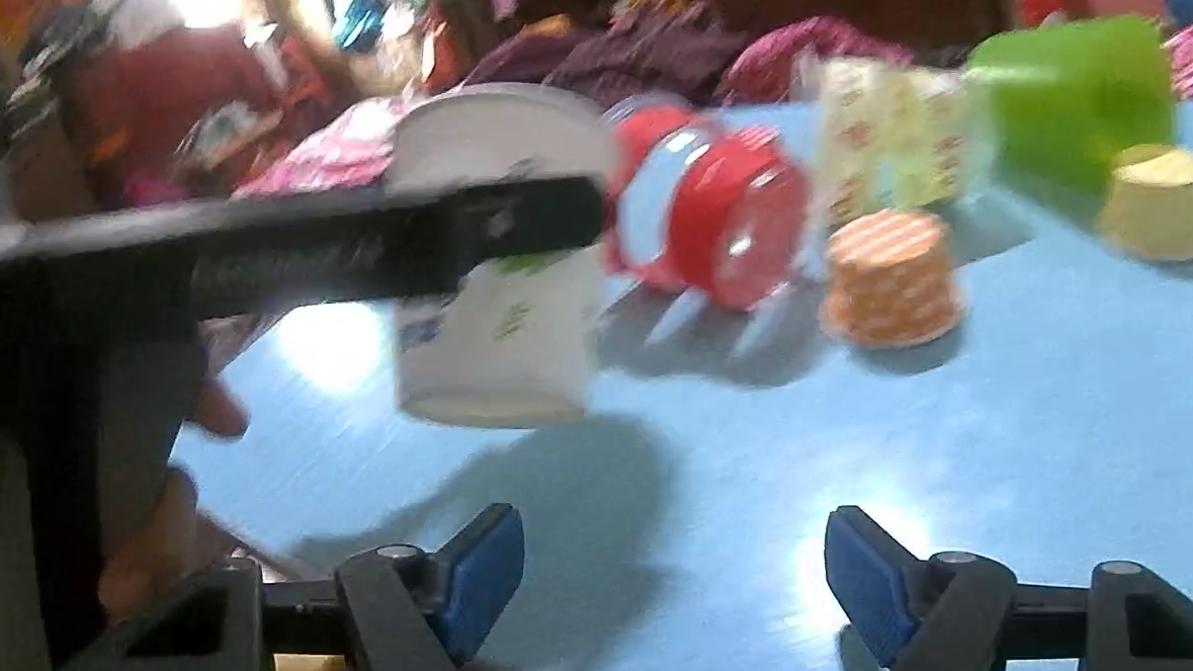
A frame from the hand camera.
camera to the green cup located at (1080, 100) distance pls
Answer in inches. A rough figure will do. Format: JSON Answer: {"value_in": 10}
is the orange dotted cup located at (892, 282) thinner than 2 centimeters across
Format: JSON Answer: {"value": false}
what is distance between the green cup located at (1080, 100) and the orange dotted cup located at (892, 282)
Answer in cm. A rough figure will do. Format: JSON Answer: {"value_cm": 12}
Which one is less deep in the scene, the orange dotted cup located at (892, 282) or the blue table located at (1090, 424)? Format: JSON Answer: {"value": "blue table"}
